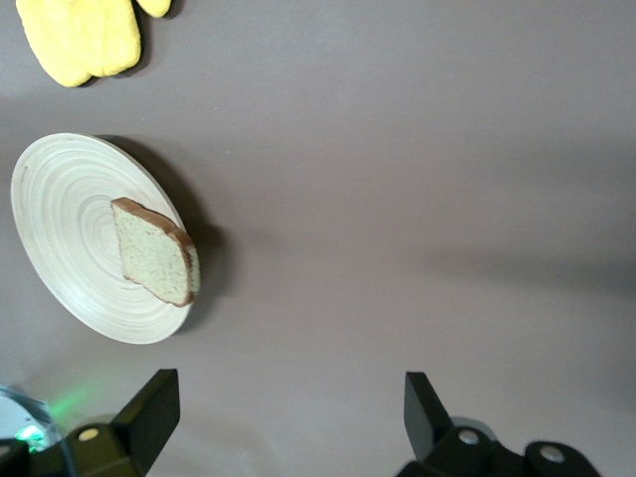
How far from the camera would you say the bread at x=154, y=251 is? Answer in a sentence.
The bread at x=154, y=251 lies at roughly 44.9 centimetres from the camera.
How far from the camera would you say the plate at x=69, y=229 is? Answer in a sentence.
The plate at x=69, y=229 lies at roughly 53.8 centimetres from the camera.
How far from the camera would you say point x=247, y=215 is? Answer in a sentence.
Point x=247, y=215 lies at roughly 44.9 centimetres from the camera.
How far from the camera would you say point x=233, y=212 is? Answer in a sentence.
Point x=233, y=212 lies at roughly 45.4 centimetres from the camera.
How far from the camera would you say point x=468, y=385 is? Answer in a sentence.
Point x=468, y=385 lies at roughly 43.0 centimetres from the camera.
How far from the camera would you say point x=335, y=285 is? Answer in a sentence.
Point x=335, y=285 lies at roughly 44.3 centimetres from the camera.
